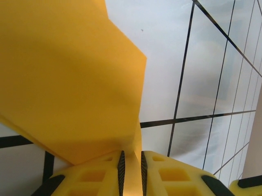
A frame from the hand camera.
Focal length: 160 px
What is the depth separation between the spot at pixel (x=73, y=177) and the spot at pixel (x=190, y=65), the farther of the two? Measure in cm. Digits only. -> 8.0
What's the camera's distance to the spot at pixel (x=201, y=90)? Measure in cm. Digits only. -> 16.8
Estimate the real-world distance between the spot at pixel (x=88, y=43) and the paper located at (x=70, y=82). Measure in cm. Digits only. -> 1.8
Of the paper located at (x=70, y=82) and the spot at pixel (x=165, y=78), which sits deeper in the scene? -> spot at pixel (x=165, y=78)
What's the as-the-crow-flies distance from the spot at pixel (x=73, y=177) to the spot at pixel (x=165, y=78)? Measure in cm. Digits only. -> 8.6
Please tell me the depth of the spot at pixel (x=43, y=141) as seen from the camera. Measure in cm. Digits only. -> 6.4
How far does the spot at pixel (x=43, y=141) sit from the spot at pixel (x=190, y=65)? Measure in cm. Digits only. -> 12.6
